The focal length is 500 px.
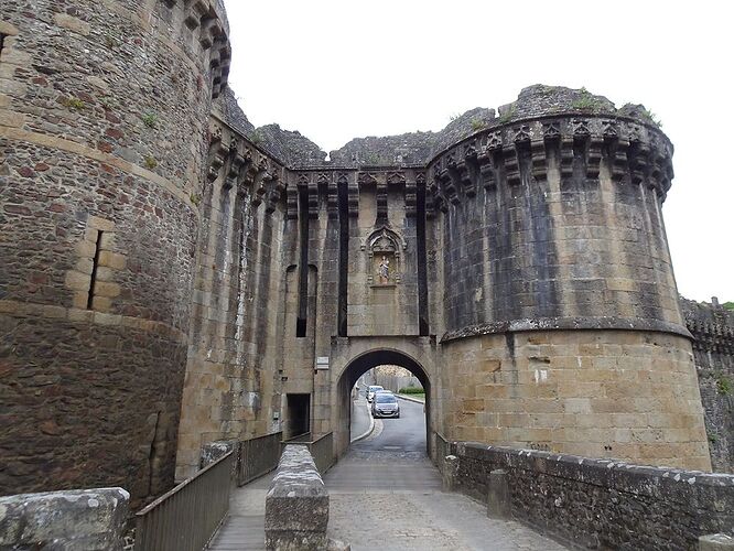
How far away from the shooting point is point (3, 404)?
5.84 meters

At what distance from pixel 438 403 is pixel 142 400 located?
27.5 ft

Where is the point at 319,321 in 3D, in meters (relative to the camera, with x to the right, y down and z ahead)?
(-1.39, 1.32, 14.38)

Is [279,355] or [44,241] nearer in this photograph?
[44,241]

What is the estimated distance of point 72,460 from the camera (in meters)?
6.23

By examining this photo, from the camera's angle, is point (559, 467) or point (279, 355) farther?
point (279, 355)

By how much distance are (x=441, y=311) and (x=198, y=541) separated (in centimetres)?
1002

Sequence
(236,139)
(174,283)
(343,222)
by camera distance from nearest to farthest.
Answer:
1. (174,283)
2. (236,139)
3. (343,222)

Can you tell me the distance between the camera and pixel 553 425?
421 inches

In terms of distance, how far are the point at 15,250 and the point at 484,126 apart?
10512 millimetres

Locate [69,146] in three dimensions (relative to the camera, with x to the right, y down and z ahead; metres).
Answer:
(-4.18, -1.82, 7.00)

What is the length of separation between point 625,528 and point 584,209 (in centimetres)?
833

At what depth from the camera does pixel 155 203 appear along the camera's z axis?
802 centimetres

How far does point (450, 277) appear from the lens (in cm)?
1360

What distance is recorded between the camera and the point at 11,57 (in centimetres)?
678

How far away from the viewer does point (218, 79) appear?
1109 centimetres

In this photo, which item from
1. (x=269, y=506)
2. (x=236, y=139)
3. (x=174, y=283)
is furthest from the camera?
(x=236, y=139)

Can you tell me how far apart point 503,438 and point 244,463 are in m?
5.63

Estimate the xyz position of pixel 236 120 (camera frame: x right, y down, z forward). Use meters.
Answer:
(-3.53, -4.18, 13.42)

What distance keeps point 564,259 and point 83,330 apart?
9.71m

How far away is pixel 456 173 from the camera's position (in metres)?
13.3

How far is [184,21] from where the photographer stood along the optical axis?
30.6 feet

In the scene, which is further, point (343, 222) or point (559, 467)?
point (343, 222)
